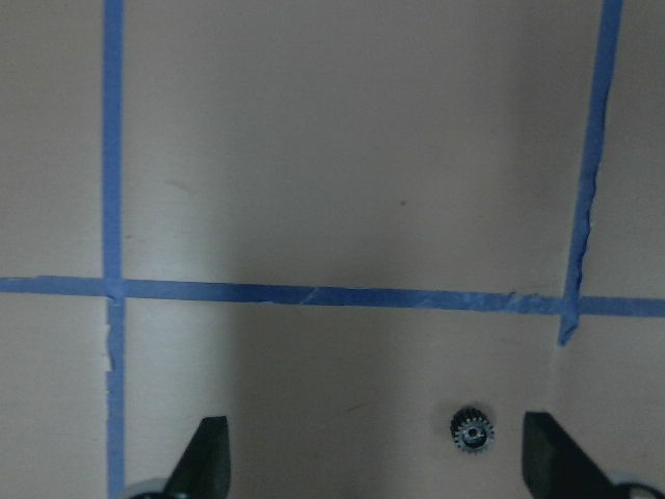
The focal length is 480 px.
How much is the width of the small dark toothed bearing gear?
(a) 2 cm
(b) 4 cm
(a)
What's the depth to the small dark toothed bearing gear?
(a) 43 cm
(b) 71 cm
(c) 116 cm
(d) 26 cm
(d)
